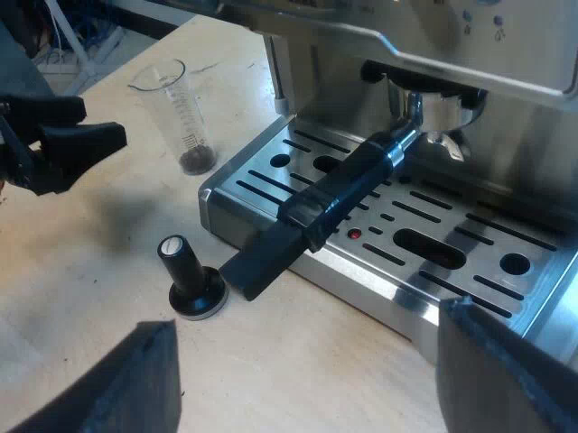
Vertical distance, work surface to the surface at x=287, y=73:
11.4cm
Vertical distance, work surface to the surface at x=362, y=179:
15.9cm
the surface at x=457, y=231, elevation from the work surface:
5.4cm
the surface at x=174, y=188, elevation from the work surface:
0.0cm
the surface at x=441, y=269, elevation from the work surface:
5.7cm
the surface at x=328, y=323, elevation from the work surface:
0.0cm
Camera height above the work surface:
37.6cm
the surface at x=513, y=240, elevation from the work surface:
5.6cm
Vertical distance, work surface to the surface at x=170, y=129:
6.4cm
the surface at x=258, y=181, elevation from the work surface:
5.7cm
